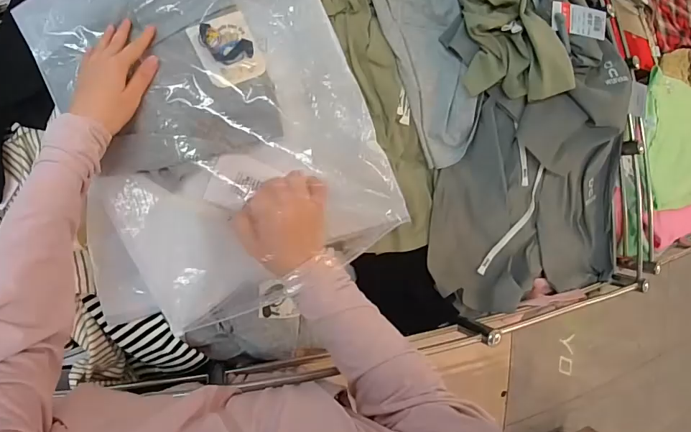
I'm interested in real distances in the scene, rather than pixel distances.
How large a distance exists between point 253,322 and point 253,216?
18.9 centimetres

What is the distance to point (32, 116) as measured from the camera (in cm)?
42.7

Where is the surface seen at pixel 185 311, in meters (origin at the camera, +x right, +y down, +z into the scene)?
(-0.184, 0.111, 0.481)

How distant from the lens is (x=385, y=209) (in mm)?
519

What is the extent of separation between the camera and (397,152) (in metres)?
0.639

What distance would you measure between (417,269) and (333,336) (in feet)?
0.753

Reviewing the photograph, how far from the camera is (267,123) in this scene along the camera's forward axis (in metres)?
0.473

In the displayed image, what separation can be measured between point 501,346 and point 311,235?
138.0 cm

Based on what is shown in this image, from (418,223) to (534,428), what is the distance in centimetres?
162.1

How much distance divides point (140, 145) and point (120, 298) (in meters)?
0.193

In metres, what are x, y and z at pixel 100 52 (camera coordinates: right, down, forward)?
(-0.242, -0.176, 0.382)

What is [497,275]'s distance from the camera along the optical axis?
2.197 feet

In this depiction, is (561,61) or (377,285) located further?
(377,285)

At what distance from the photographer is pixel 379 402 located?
1.386 ft

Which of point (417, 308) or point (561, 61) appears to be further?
point (417, 308)

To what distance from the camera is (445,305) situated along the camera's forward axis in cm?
65.6

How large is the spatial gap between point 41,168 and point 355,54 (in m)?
0.417

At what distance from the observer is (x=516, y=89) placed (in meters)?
0.566

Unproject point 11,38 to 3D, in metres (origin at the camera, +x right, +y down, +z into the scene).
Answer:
(-0.382, -0.228, 0.385)

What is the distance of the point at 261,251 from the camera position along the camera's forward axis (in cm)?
44.7
